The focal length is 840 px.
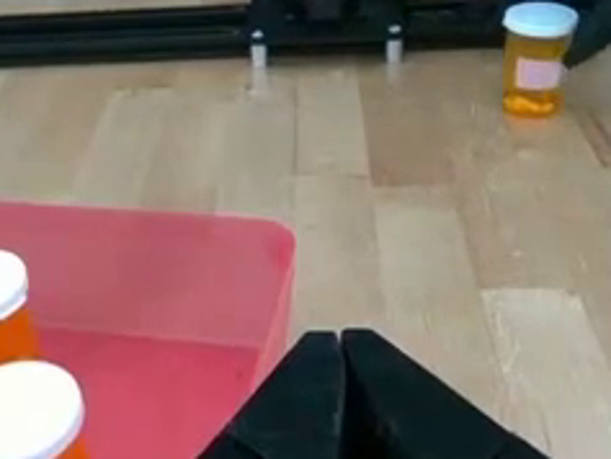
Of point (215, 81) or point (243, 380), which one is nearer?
point (243, 380)

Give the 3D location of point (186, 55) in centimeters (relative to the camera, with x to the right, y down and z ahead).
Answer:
(-9.7, -14.1, 67.2)

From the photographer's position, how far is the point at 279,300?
0.347 m

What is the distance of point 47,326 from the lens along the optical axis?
1.343ft

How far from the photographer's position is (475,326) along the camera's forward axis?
408 millimetres

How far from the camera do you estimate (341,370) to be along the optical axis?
0.302 feet

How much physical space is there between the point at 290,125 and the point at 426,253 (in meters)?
0.169

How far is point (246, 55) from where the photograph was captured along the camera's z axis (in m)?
0.674

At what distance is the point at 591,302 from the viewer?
42.1 cm

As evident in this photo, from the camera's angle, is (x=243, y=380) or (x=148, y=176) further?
(x=148, y=176)

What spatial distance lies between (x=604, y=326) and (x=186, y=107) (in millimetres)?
331

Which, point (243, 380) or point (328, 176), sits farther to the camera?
point (328, 176)

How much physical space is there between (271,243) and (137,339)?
0.091 metres

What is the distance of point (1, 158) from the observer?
1.804ft

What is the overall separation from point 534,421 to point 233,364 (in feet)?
0.441

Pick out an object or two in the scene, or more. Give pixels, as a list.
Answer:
- tray [261, 310]

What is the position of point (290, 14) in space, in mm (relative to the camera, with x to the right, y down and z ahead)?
(-14, -173, 670)

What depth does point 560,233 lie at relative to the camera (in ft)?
1.531
